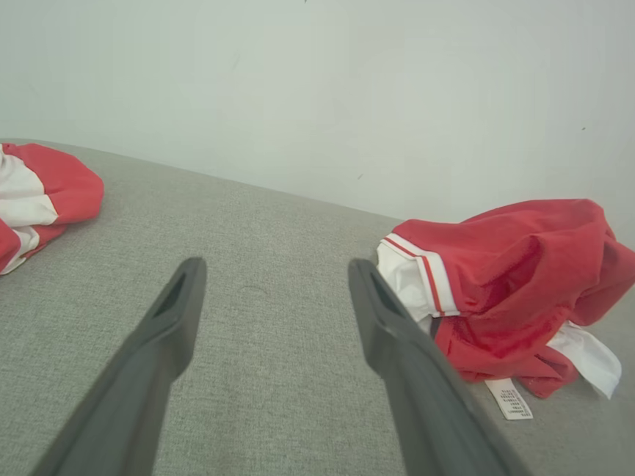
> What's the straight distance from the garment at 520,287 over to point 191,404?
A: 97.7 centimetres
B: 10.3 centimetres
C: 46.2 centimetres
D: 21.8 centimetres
D
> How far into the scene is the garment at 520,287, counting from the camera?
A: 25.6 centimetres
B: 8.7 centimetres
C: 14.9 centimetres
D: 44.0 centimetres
A
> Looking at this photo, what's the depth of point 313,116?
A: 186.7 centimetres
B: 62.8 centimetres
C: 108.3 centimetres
B
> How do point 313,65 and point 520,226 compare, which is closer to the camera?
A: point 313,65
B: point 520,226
B
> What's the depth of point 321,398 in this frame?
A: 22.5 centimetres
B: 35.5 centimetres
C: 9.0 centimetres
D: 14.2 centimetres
A
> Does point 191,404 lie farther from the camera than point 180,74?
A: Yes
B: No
B
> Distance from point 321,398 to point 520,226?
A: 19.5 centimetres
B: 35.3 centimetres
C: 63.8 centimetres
A
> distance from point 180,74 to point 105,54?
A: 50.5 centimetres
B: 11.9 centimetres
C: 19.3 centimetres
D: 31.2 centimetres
B
